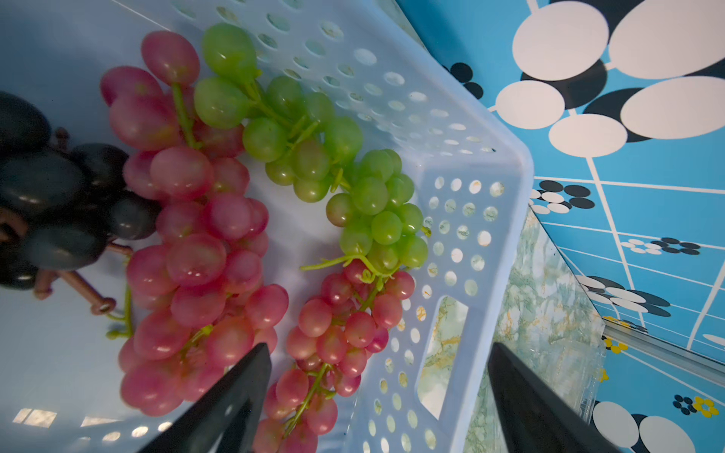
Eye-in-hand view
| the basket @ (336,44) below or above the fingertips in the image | above |
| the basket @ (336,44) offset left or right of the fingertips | 15 millimeters to the left |
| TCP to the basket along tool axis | 55 millimeters |
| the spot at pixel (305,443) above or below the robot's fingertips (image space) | below |
